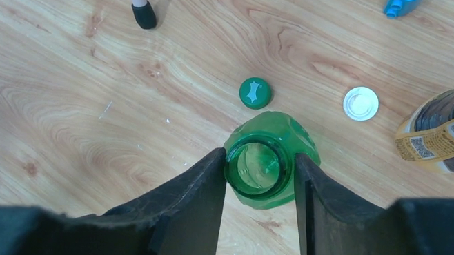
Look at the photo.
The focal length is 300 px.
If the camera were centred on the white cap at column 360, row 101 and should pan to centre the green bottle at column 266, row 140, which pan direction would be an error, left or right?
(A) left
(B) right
(B) right
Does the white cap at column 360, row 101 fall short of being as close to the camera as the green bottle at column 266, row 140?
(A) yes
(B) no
(A) yes
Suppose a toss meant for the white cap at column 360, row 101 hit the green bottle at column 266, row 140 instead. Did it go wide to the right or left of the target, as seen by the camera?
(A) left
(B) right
(A) left
